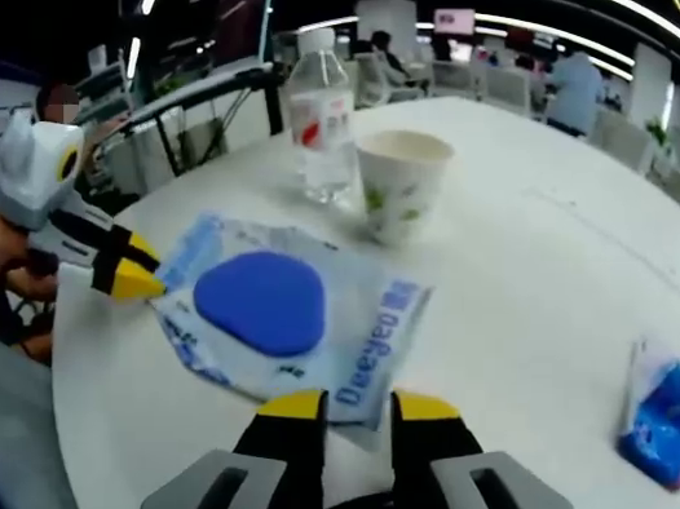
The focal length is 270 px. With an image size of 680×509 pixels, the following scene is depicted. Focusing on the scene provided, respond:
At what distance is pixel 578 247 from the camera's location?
206 mm

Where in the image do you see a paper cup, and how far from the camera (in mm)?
[401,181], 176 mm

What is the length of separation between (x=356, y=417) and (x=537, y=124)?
91.5 cm

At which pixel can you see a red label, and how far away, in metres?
(322, 118), 0.219 metres

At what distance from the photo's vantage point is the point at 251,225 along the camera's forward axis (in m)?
0.255

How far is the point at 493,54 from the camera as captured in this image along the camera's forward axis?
2.110m

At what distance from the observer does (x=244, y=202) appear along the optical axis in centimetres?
30.5

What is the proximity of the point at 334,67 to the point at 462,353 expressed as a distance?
24.8cm

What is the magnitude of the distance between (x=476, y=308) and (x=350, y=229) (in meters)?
0.128

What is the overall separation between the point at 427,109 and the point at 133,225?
0.706 m

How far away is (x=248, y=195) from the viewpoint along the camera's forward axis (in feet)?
1.037

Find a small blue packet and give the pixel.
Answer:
(671, 408)

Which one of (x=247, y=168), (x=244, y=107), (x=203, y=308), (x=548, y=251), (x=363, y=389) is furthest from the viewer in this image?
(x=244, y=107)

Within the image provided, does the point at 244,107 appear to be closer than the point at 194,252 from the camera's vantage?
No

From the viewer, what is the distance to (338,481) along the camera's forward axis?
10.0cm

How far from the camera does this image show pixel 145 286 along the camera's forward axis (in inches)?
7.02

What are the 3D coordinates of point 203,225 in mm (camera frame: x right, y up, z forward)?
(-127, 28, 233)

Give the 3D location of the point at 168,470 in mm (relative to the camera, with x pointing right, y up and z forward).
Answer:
(-103, -123, 98)

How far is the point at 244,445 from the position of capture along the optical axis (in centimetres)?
6.6

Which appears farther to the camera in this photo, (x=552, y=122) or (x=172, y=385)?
(x=552, y=122)
